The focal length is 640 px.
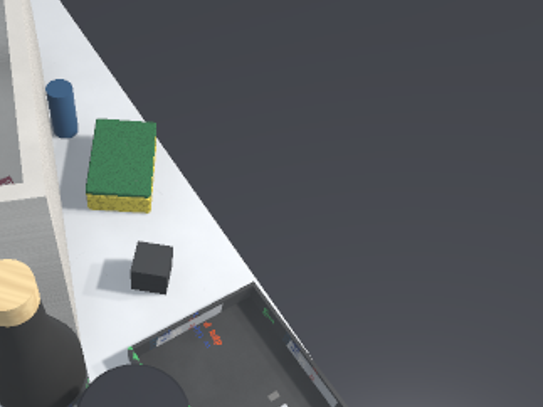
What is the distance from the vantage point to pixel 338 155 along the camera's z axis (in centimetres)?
169.6

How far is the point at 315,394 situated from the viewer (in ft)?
1.76

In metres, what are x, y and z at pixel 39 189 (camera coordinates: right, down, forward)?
(-0.133, -0.008, 0.359)

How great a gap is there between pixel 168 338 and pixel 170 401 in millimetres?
183

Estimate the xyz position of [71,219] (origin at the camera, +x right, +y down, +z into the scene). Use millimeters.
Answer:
(-195, 16, 610)

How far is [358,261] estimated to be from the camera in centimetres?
150.4

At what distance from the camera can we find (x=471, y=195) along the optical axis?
1682 millimetres

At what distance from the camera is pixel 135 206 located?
0.62 m

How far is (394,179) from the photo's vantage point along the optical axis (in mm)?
1676

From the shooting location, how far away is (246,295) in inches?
22.76

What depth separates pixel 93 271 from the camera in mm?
579
